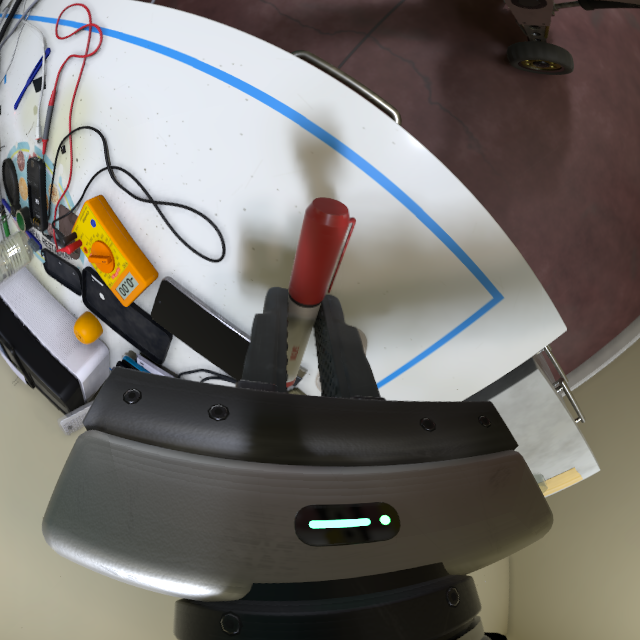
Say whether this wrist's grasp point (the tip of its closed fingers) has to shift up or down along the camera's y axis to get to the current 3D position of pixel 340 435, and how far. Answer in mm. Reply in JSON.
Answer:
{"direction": "down", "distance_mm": 32}

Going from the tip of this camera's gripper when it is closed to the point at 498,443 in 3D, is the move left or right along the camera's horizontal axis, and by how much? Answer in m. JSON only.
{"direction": "right", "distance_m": 0.059}

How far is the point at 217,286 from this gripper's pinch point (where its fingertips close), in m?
0.146

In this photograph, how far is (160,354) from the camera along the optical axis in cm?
35.4

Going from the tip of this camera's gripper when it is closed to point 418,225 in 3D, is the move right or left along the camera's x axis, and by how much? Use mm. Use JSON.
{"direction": "right", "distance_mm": 83}

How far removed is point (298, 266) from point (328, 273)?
0.013 m

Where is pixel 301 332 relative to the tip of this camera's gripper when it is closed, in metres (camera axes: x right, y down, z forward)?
(0.000, 0.014, -0.004)

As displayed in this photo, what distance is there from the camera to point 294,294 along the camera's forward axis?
0.129 m

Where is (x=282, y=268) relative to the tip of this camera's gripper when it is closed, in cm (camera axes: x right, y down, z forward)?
(-2.2, -3.7, 8.7)

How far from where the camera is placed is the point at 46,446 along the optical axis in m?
0.300

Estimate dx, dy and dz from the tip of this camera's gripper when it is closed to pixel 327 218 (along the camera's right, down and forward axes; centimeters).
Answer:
(1.3, -3.0, -5.4)

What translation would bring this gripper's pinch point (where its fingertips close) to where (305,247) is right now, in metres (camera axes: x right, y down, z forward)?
(0.004, -0.022, -0.043)

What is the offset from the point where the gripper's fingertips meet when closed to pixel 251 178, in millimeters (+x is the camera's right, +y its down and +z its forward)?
(-42, -102, 43)

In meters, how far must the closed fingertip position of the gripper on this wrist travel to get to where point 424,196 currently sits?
0.120

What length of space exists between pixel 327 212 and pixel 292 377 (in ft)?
0.398

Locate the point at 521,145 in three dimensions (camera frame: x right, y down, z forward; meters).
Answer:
(0.655, -0.567, 0.634)

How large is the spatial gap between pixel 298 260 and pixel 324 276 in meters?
0.013

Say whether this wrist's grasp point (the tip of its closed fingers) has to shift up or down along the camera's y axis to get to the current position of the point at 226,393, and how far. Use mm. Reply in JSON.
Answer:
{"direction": "down", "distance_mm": 24}

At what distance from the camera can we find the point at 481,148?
685 millimetres

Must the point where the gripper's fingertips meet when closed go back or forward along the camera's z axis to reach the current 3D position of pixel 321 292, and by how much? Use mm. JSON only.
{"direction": "back", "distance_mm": 24}
